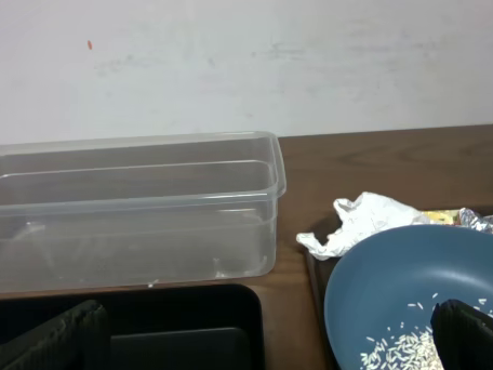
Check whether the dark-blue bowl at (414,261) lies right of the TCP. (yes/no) Yes
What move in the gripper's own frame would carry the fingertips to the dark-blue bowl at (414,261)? 12.9 cm right, 11.7 cm down and 18.3 cm forward
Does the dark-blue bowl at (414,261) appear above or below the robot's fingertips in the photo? Above
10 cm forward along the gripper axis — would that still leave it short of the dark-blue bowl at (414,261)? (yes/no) Yes
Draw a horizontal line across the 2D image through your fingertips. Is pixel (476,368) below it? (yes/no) Yes
